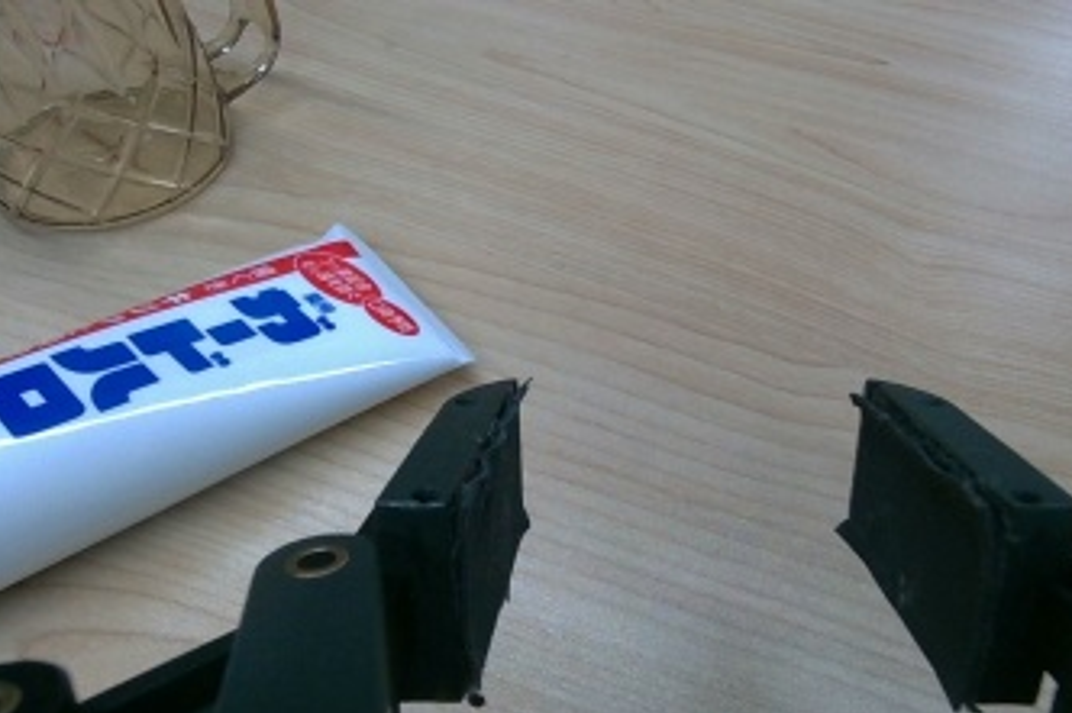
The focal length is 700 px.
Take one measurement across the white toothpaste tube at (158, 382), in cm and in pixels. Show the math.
Physical span ~ 4.1 cm
Edge pixels: (125, 313), (208, 484)
Span in pixels = sqrt((208 - 125)**2 + (484 - 313)**2) = 190 px
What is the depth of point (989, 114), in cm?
25.3
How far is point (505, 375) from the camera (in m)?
0.178
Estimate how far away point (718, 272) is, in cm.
20.2
